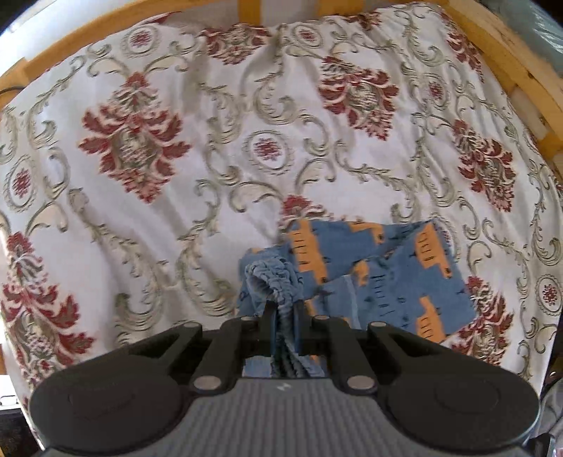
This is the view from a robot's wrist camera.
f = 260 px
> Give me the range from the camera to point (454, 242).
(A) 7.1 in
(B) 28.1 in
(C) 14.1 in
(C) 14.1 in
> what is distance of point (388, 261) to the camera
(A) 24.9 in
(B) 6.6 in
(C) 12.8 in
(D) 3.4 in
(C) 12.8 in
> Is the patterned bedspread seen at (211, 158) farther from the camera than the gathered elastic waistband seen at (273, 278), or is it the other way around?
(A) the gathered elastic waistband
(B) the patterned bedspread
(B) the patterned bedspread
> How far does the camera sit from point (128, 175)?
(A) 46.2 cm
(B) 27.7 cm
(B) 27.7 cm
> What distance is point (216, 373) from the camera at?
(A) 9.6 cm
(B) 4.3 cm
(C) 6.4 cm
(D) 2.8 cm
(C) 6.4 cm
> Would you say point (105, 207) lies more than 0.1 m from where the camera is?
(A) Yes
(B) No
(A) Yes
